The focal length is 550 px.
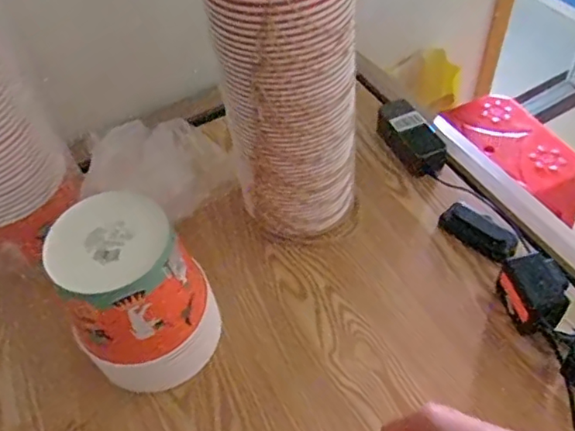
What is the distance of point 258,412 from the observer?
651mm

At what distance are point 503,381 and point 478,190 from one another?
0.298m

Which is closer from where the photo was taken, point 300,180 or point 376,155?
point 300,180

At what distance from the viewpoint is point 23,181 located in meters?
0.665

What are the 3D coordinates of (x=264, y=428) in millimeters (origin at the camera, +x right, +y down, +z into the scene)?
(-27, 249, 640)

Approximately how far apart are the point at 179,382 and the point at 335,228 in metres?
0.307

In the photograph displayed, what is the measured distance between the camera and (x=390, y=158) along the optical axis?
0.877 m

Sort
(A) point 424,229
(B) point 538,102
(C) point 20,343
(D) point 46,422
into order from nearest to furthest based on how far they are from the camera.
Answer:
(D) point 46,422 → (C) point 20,343 → (A) point 424,229 → (B) point 538,102

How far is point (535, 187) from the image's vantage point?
3.575 ft

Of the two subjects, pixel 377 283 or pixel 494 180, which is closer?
pixel 377 283

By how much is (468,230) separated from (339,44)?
13.75 inches

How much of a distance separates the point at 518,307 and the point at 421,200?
8.67 inches

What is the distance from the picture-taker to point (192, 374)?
0.678m

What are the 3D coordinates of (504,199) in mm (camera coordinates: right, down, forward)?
(324, -24, 817)

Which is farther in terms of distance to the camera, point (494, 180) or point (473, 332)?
point (494, 180)

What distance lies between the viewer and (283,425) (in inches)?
25.27

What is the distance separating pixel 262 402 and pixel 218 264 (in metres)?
0.200

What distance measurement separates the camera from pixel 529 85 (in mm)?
2323

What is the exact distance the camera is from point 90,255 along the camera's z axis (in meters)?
0.553

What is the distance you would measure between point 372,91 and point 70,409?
2.316 ft

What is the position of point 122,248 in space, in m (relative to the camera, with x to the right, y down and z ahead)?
(-0.169, 0.034, 0.560)

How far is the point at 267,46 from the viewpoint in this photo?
0.544 meters

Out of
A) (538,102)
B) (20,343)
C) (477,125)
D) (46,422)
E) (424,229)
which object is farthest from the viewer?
(538,102)
